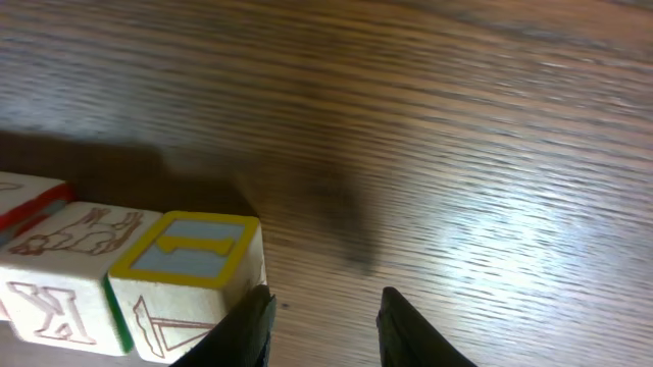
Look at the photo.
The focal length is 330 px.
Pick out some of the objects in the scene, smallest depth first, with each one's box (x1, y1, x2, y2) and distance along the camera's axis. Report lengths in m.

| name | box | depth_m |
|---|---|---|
| wooden toy block | [109, 212, 265, 363] | 0.080 |
| wooden toy block | [0, 202, 161, 356] | 0.081 |
| wooden toy block | [0, 172, 72, 246] | 0.091 |

